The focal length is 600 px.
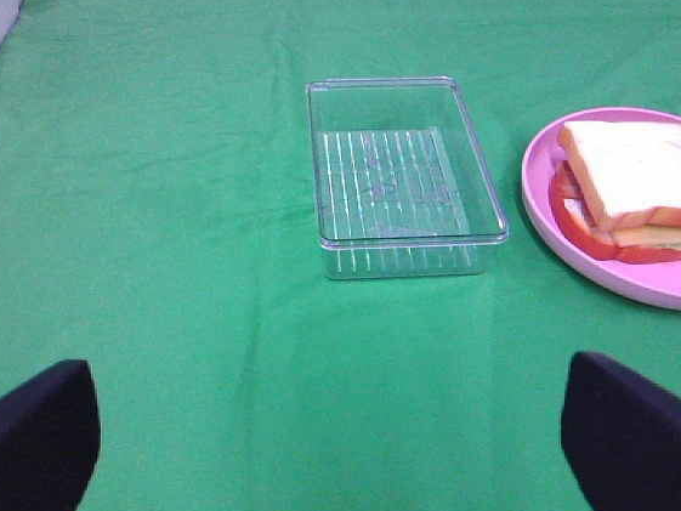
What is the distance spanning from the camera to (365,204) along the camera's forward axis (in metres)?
0.50

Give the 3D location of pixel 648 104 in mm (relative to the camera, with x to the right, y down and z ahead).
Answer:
(305, -149, 601)

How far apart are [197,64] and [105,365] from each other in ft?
1.15

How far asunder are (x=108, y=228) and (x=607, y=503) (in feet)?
1.41

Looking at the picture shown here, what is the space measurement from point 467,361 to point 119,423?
22.6cm

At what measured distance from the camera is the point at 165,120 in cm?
55.5

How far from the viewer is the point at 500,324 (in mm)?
427

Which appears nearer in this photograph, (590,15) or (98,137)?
(98,137)

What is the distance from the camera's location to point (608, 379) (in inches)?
4.18

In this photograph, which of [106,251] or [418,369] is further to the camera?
[106,251]

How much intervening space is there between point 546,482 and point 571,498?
0.01m

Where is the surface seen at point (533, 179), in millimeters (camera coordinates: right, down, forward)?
(159, -63, 498)

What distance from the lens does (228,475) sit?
352 mm

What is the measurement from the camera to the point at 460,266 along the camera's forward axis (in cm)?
44.7

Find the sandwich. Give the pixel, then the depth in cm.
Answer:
(641, 188), 44.8 cm

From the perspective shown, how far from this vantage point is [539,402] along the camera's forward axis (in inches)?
15.39

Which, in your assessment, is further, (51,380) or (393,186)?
(393,186)

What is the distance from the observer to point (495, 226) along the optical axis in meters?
0.43
